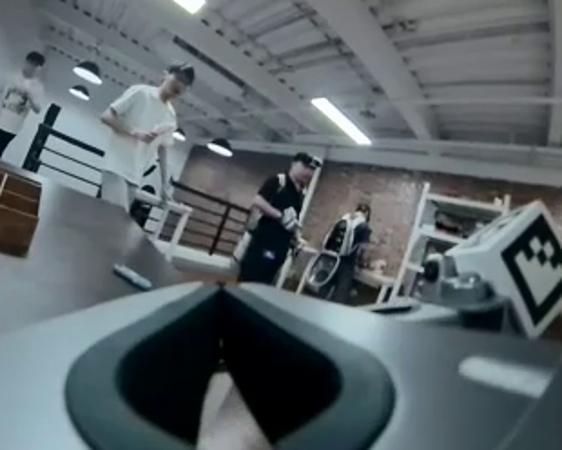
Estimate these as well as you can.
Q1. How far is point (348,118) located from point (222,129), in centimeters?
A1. ~268.2cm

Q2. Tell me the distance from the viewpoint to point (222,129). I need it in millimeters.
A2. ~4991mm

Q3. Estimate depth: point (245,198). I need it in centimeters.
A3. ~518.5cm

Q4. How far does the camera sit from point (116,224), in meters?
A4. ~1.003m

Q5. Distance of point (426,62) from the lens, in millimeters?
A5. ~2485mm

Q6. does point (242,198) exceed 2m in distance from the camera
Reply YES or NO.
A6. YES

